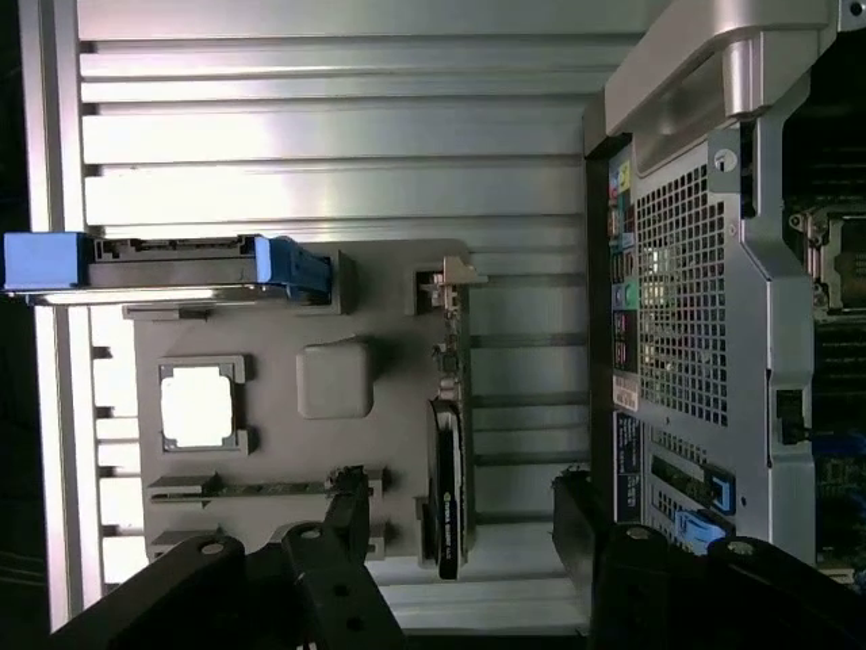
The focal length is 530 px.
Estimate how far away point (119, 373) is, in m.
0.35
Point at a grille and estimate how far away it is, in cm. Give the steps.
Location: (681, 230)
Opposite edges: (679, 178), (684, 412)
Size in the image = sqrt((684 - 679)**2 + (412 - 178)**2) = 234 px
Real size ~ 11.0 cm
Distance from the camera = focal length * real size / size in the image = 530 * 11.0 / 234 = 24.9 cm
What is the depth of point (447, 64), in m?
0.35
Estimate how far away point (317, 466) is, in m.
0.35
